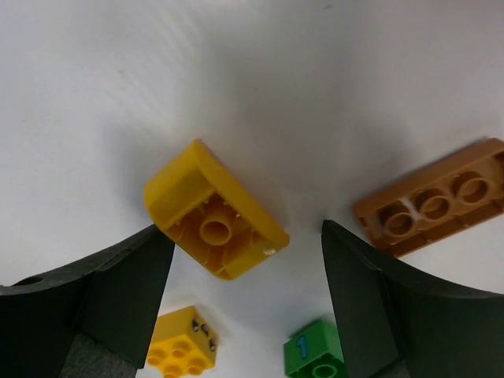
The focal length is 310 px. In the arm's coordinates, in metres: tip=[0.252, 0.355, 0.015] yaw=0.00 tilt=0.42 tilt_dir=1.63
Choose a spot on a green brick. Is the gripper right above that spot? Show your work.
Green brick: at (319, 350)
Where the gripper would land: (246, 226)
Error right in the image ~ 0.038 m
Error up in the image ~ -0.066 m
Image right, in the arm's axes = (cos(yaw), sin(yaw)) = (cos(0.00), sin(0.00)) = (1.000, 0.000)
Image up, in the arm's axes = (-sin(yaw), cos(yaw)) = (0.000, 1.000)
Move = error right * image right + error up * image up = 0.038 * (1.000, 0.000) + (-0.066) * (0.000, 1.000) = (0.038, -0.066) m
Target = tip + move = (0.252, 0.355) + (0.038, -0.066) = (0.290, 0.289) m
Distance to move = sqrt(0.038**2 + (-0.066)**2) = 0.076 m
Lined up (within 0.02 m)? 0.076 >= 0.02, so no
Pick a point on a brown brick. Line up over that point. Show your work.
Brown brick: at (433, 198)
Where the gripper would land: (246, 226)
Error right in the image ~ 0.079 m
Error up in the image ~ 0.022 m
Image right, in the arm's axes = (cos(yaw), sin(yaw)) = (cos(0.00), sin(0.00)) = (1.000, 0.000)
Image up, in the arm's axes = (-sin(yaw), cos(yaw)) = (0.000, 1.000)
Move = error right * image right + error up * image up = 0.079 * (1.000, 0.000) + 0.022 * (0.000, 1.000) = (0.079, 0.022) m
Target = tip + move = (0.252, 0.355) + (0.079, 0.022) = (0.331, 0.377) m
Distance to move = sqrt(0.079**2 + 0.022**2) = 0.082 m
Lined up to begin with (within 0.02 m)? 0.082 >= 0.02, so no
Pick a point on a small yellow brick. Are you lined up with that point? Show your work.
Small yellow brick: at (182, 342)
Where the gripper would land: (246, 226)
Error right in the image ~ -0.034 m
Error up in the image ~ -0.063 m
Image right, in the arm's axes = (cos(yaw), sin(yaw)) = (cos(0.00), sin(0.00)) = (1.000, 0.000)
Image up, in the arm's axes = (-sin(yaw), cos(yaw)) = (0.000, 1.000)
Move = error right * image right + error up * image up = -0.034 * (1.000, 0.000) + (-0.063) * (0.000, 1.000) = (-0.034, -0.063) m
Target = tip + move = (0.252, 0.355) + (-0.034, -0.063) = (0.218, 0.292) m
Distance to move = sqrt((-0.034)**2 + (-0.063)**2) = 0.072 m
Lined up (within 0.02 m)? 0.072 >= 0.02, so no
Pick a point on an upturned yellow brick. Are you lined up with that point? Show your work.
Upturned yellow brick: at (216, 213)
Where the gripper would land: (246, 226)
Error right in the image ~ -0.010 m
Error up in the image ~ 0.019 m
Image right, in the arm's axes = (cos(yaw), sin(yaw)) = (cos(0.00), sin(0.00)) = (1.000, 0.000)
Image up, in the arm's axes = (-sin(yaw), cos(yaw)) = (0.000, 1.000)
Move = error right * image right + error up * image up = -0.010 * (1.000, 0.000) + 0.019 * (0.000, 1.000) = (-0.010, 0.019) m
Target = tip + move = (0.252, 0.355) + (-0.010, 0.019) = (0.242, 0.374) m
Distance to move = sqrt((-0.010)**2 + 0.019**2) = 0.021 m
Lined up (within 0.02 m)? 0.021 >= 0.02, so no
